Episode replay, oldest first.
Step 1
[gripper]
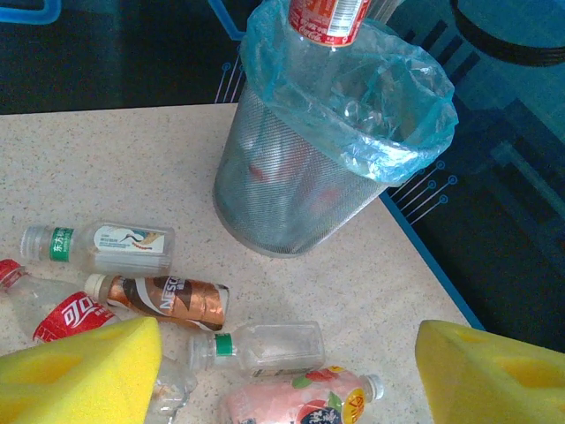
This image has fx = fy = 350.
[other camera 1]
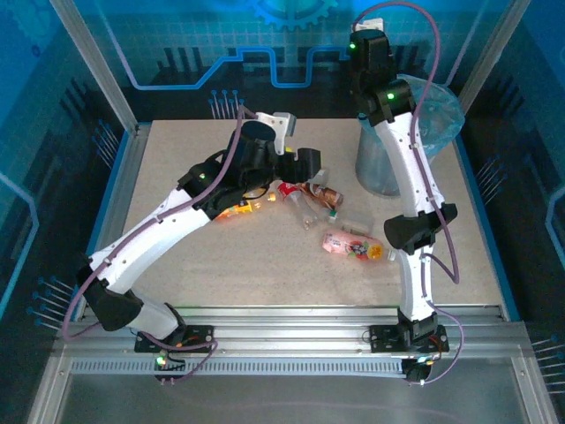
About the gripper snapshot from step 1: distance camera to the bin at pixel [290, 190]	16.0 inches
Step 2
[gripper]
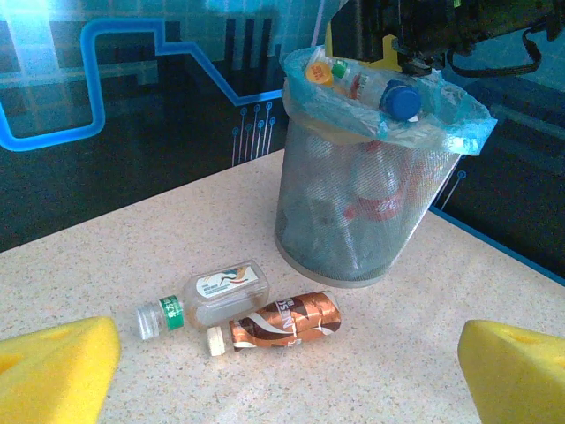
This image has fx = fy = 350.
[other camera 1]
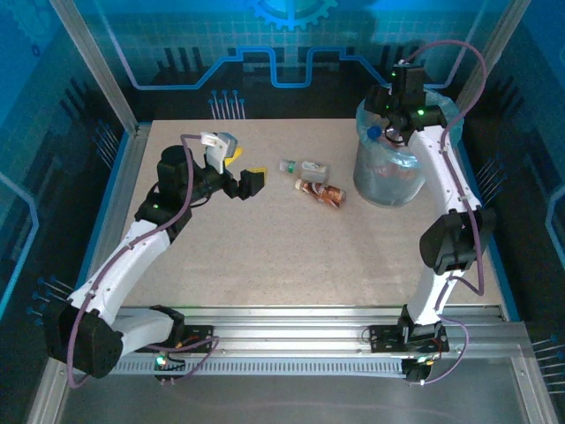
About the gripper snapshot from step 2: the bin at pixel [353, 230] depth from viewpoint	17.9 inches
